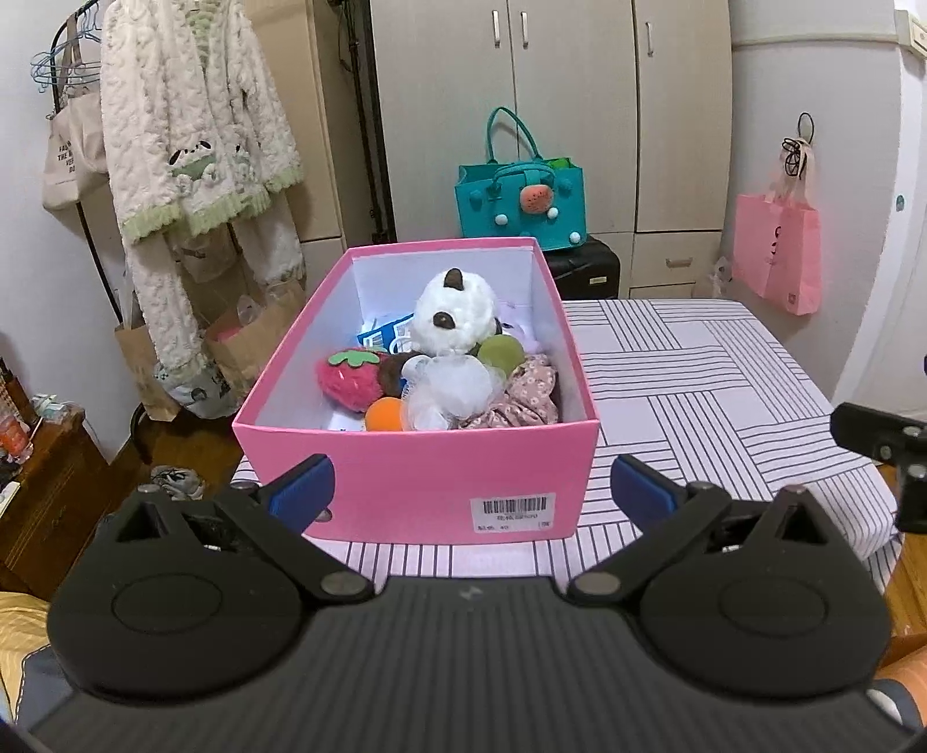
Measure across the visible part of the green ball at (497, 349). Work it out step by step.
True span ≈ 3.6 cm
Edges: (487, 338), (516, 368)
Apparent span = √((516 - 487)² + (368 - 338)²) = 42 px
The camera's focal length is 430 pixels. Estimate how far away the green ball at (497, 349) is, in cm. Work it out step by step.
Distance from the camera = focal length · true span / apparent span = 430 · 3.6 / 42 = 36.9 cm
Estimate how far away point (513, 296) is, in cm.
47.6
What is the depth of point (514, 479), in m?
0.230
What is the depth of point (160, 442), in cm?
127.7
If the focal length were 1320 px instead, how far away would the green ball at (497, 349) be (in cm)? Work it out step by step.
Distance from the camera = focal length · true span / apparent span = 1320 · 3.6 / 42 = 113.1 cm
